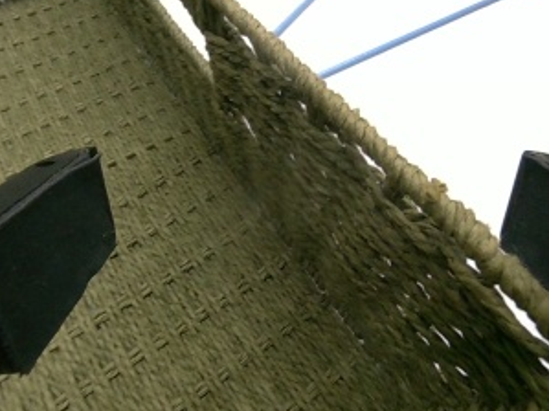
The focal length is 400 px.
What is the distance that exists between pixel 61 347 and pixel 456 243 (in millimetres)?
169

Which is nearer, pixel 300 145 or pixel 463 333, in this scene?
pixel 463 333

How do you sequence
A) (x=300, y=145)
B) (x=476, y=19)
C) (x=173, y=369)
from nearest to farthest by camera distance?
(x=300, y=145), (x=173, y=369), (x=476, y=19)

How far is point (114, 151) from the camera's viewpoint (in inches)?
9.07

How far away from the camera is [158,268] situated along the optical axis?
0.197 metres

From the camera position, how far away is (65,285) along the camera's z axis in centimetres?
7.6

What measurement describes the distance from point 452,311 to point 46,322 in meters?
0.091

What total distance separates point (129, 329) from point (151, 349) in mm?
14

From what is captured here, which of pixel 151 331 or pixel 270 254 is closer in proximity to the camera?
pixel 151 331

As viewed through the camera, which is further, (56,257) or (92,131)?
(92,131)

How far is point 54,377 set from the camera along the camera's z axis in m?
0.170

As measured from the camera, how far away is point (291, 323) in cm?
18.7

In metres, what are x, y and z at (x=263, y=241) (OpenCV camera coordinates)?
(-0.006, 0.019, 0.207)

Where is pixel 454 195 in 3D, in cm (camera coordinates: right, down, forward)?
(10.7, -0.6, 23.4)

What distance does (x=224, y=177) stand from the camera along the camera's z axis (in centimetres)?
22.6

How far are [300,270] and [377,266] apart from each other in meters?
0.079

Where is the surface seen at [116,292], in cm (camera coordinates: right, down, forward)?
(-7.4, 4.1, 19.0)

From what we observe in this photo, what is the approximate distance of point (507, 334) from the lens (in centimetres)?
8.5

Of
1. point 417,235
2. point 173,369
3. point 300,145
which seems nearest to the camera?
point 417,235

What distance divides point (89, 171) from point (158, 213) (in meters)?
0.131

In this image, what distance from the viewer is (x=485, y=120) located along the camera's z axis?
267mm

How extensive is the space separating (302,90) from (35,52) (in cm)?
24.3

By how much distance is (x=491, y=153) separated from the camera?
0.827 feet
